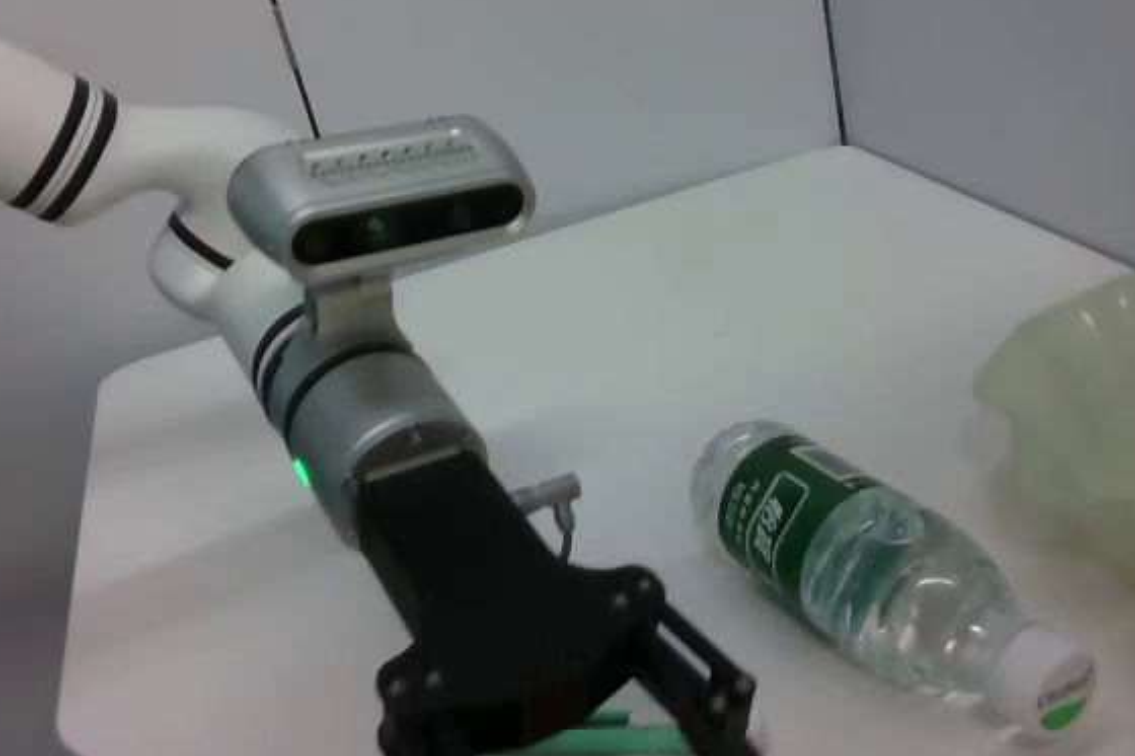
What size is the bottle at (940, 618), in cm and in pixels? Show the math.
Actual size: about 17.6 cm
Endpoints: (705, 449), (1077, 717)
Size in the image = sqrt((1077 - 705)^2 + (717 - 449)^2) = 458 px
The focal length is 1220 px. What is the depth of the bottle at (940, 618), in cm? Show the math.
Distance = focal length * actual size / size in the image = 1220 * 17.6 / 458 = 46.9 cm
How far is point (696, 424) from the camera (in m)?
0.646
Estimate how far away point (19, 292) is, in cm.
85.7
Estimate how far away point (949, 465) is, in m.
0.568
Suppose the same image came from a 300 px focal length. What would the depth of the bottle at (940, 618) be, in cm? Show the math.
Distance = focal length * actual size / size in the image = 300 * 17.6 / 458 = 11.5 cm
